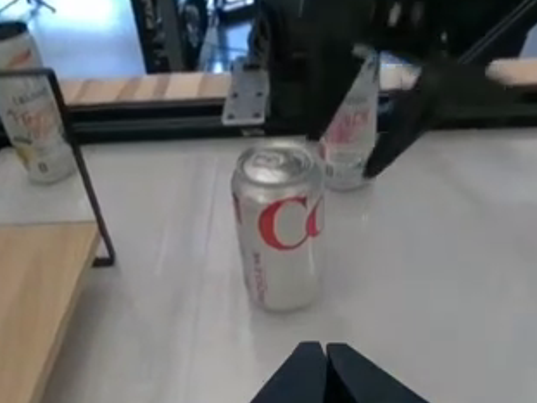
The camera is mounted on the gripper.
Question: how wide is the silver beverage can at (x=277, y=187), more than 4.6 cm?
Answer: yes

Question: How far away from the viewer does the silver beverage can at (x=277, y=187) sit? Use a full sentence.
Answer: In this image, the depth of the silver beverage can at (x=277, y=187) is roughly 14.2 in.

